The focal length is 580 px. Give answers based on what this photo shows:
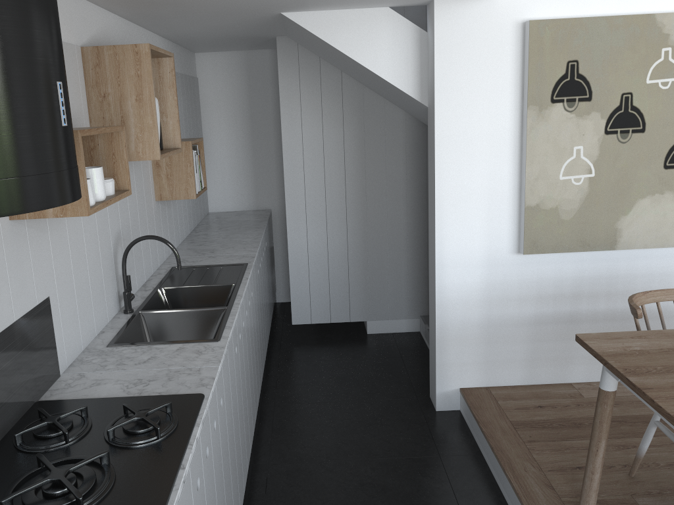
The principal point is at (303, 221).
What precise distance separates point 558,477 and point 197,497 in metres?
1.73

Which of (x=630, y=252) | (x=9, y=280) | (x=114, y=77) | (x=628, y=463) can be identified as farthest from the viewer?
(x=630, y=252)

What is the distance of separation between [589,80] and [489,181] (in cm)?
70

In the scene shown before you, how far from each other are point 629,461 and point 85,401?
236 centimetres

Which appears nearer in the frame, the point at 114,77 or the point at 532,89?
the point at 114,77

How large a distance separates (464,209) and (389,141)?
1.27 m

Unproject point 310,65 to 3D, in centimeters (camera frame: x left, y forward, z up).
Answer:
(-5, 420, 113)

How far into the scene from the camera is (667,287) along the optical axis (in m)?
3.25

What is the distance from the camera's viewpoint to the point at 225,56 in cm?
502

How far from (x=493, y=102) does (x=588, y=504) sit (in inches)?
74.9

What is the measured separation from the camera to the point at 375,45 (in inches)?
125

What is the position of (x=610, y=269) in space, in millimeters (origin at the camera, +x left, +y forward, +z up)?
(-1709, 3235, -267)

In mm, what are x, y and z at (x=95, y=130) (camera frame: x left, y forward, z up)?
(667, 1865, 292)

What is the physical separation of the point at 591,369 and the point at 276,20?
8.94ft

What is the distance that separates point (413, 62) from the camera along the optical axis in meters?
3.18

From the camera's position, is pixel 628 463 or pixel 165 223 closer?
pixel 628 463

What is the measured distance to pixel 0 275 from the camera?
5.61ft

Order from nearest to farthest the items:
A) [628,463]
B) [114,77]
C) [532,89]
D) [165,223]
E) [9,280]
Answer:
[9,280] < [114,77] < [628,463] < [532,89] < [165,223]

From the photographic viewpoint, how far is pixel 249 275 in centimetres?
320

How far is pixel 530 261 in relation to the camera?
323 cm

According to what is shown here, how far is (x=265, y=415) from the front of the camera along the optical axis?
3.45 m

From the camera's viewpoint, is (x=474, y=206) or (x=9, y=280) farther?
(x=474, y=206)

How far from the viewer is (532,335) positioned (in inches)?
130
